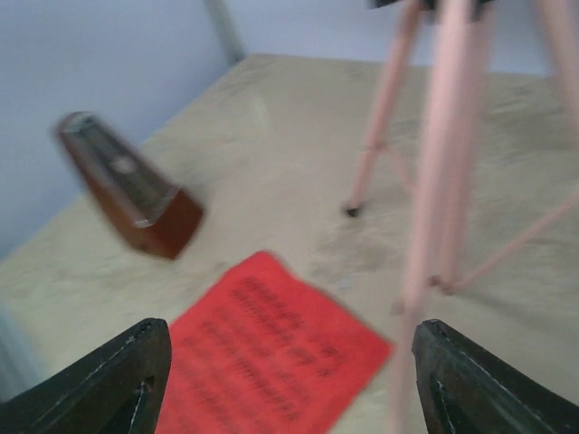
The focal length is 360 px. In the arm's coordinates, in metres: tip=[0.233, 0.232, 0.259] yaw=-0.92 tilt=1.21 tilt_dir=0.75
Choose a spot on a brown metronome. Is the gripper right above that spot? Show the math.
Brown metronome: pixel (149, 210)
Spot straight below the gripper: below the picture
Gap right in the picture ~ -0.234 m
Gap up in the picture ~ 0.262 m
Picture right, in the arm's axes = (cos(yaw), sin(yaw)) = (cos(-0.92), sin(-0.92)) = (0.606, -0.796)
Picture up, in the arm's axes = (-sin(yaw), cos(yaw)) = (0.796, 0.606)
Move = gap right * picture right + gap up * picture up = -0.234 * (0.606, -0.796) + 0.262 * (0.796, 0.606) = (0.067, 0.345) m
New position = tip + move = (0.233, 0.232) + (0.067, 0.345) = (0.300, 0.577) m
Distance to move = sqrt(0.067**2 + 0.345**2) = 0.351 m
Lined up (within 0.02 m)? 0.351 >= 0.02, so no
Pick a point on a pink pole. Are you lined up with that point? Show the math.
Pink pole: pixel (394, 65)
Spot straight below the gripper: below the picture
Gap right in the picture ~ 0.058 m
Gap up in the picture ~ 0.168 m
Picture right, in the arm's axes = (cos(yaw), sin(yaw)) = (cos(-0.92), sin(-0.92)) = (0.606, -0.796)
Picture up, in the arm's axes = (-sin(yaw), cos(yaw)) = (0.796, 0.606)
Move = gap right * picture right + gap up * picture up = 0.058 * (0.606, -0.796) + 0.168 * (0.796, 0.606) = (0.169, 0.056) m
New position = tip + move = (0.233, 0.232) + (0.169, 0.056) = (0.402, 0.288) m
Distance to move = sqrt(0.169**2 + 0.056**2) = 0.178 m
Lined up (within 0.02 m)? 0.178 >= 0.02, so no
